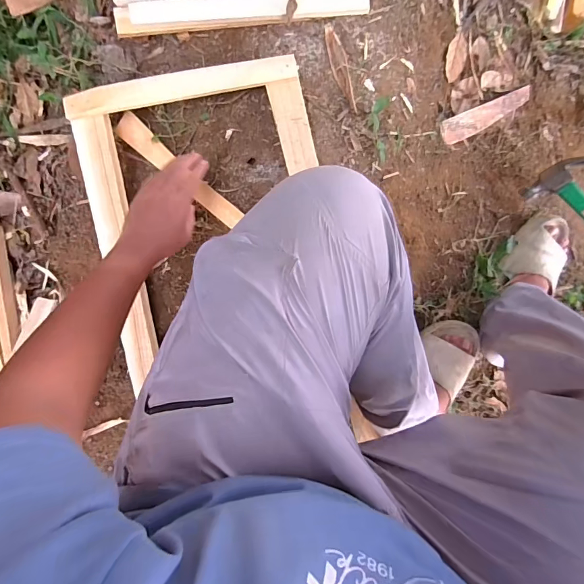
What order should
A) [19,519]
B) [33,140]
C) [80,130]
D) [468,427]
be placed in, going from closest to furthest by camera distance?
[19,519] < [468,427] < [80,130] < [33,140]

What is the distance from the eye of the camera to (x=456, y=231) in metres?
0.821

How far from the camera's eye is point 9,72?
0.783 metres

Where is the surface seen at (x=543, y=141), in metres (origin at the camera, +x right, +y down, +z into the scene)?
(0.606, -0.366, 0.890)

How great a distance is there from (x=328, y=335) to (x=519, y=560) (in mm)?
258

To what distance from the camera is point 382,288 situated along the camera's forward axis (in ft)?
1.372

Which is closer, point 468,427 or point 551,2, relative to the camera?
point 468,427

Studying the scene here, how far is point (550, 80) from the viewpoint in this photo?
878 mm

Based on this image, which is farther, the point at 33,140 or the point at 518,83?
the point at 518,83

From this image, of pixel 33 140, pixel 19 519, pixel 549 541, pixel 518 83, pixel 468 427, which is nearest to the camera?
pixel 19 519

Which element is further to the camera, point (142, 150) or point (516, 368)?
point (142, 150)

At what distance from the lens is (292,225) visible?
375 mm

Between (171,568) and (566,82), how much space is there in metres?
1.208

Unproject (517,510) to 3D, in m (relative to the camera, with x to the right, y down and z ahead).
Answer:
(0.211, 0.202, 0.380)

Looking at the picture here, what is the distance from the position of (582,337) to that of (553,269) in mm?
340

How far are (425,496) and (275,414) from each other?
18.9cm

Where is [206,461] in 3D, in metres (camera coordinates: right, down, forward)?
(-0.081, 0.159, 0.385)

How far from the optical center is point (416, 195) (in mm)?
779

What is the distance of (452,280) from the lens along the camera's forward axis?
0.786m

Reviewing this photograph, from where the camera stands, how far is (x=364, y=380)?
530 mm

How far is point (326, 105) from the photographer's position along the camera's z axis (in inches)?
26.20

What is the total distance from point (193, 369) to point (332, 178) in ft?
0.781

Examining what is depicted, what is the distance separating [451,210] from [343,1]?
1.523 ft
